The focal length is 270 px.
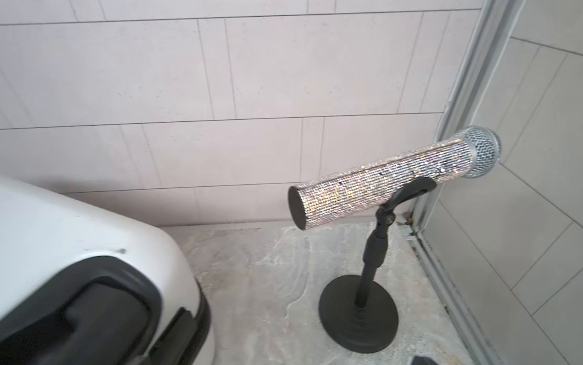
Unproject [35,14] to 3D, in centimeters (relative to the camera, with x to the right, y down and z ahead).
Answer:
(-33.9, -20.6, 36.5)

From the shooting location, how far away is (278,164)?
1.673 feet

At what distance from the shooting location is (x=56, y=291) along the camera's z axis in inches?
6.54

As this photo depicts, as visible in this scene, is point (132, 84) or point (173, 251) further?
point (132, 84)

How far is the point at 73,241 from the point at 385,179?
26.6cm

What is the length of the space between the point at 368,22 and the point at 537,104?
229 mm

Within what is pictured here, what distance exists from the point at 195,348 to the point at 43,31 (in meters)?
0.440

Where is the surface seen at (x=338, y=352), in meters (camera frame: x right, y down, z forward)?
(0.063, 0.215, 0.340)

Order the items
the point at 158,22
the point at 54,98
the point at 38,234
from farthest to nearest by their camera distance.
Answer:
the point at 54,98
the point at 158,22
the point at 38,234

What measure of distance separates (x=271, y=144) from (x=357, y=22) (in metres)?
0.212

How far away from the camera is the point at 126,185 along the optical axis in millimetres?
505

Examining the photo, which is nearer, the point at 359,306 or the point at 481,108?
the point at 359,306

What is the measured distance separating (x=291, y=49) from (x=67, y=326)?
1.296ft

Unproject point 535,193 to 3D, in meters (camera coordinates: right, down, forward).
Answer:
(0.287, 0.014, 0.325)

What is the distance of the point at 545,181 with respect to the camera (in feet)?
1.032

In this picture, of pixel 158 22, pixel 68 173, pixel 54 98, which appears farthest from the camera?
pixel 68 173

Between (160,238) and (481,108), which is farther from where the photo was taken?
(481,108)

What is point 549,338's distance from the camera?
29.1 centimetres

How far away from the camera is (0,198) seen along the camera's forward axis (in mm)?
234

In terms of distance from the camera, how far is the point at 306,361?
0.330 metres

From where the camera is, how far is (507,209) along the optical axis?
0.360 metres

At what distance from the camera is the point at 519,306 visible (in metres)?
0.332

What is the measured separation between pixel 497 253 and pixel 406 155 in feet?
0.762
